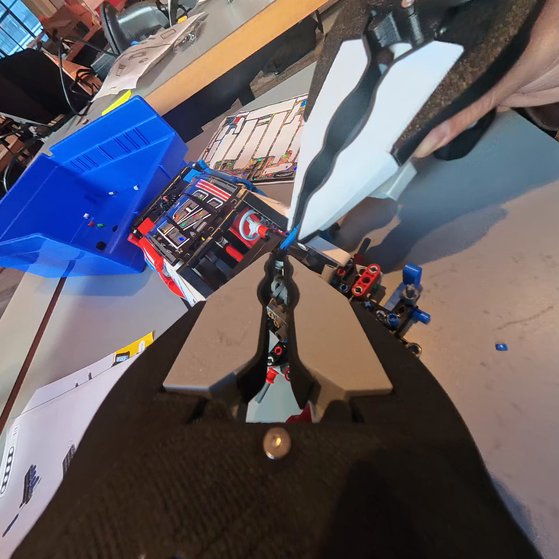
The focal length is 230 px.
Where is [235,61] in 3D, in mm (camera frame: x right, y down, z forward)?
(-65, -318, 342)

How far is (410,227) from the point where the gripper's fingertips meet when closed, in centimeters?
10.3

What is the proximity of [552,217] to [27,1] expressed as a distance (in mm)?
7837

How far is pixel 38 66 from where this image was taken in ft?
2.05

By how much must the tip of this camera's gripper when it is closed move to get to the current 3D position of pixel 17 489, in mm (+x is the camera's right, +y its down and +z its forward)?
(-243, 210, 66)

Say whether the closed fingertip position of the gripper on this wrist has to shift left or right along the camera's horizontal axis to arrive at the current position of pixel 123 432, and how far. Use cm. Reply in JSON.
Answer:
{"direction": "left", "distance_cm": 3.6}

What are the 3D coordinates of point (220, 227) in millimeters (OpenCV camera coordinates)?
(-41, -36, 162)

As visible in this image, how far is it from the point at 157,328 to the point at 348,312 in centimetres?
21.7

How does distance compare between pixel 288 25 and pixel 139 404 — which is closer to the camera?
pixel 139 404

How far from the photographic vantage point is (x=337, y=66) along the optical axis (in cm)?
12.4

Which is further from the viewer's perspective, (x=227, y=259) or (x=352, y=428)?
(x=227, y=259)

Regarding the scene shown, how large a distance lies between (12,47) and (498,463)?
24.873 feet

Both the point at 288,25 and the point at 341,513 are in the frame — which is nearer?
the point at 341,513

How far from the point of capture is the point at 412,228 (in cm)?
17.3

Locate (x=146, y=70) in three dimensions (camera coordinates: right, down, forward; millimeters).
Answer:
(-214, -336, 377)

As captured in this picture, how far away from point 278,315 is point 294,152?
21.5 cm

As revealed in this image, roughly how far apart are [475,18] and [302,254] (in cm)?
11.8

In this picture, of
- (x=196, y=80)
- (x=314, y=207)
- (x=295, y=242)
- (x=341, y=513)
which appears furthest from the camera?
(x=196, y=80)

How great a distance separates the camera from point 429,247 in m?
0.16

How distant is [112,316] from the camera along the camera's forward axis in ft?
0.93

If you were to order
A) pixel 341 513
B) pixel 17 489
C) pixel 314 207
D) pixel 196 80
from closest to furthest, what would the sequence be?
pixel 341 513
pixel 314 207
pixel 17 489
pixel 196 80

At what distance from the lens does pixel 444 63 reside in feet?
0.30

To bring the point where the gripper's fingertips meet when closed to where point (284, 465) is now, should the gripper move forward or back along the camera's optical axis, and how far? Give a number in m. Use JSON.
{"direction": "back", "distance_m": 0.106}

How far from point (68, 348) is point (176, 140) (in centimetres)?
30.4

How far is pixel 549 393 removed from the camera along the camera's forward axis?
10.9 cm

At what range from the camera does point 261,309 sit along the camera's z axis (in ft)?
0.30

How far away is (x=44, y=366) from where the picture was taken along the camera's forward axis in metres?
0.30
